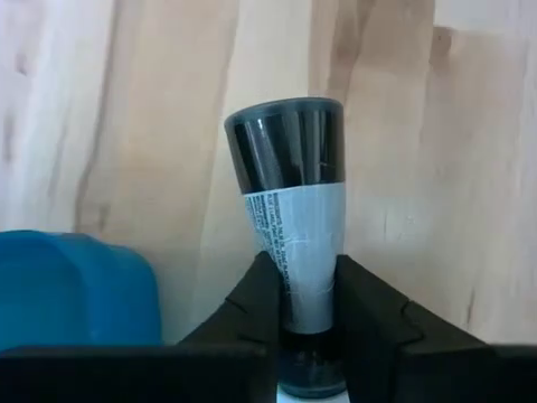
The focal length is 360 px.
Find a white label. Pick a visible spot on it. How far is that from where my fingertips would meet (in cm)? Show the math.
Where the fingertips would meet: at (308, 268), depth ≈ 11.0 cm
White label: at (295, 213), depth ≈ 8.9 cm
Forward = object depth - fingertip depth = 8.9 - 11.0 = -2.1 cm
Right of the fingertips ≈ -0.5 cm
Down from the fingertips ≈ -1.7 cm
Distance = √(forward² + right² + down²) = √((-2.1)² + (-0.5)² + (-1.7)²) = 2.7 cm
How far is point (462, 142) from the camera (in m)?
0.158
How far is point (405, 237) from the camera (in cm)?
15.6
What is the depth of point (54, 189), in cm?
15.8
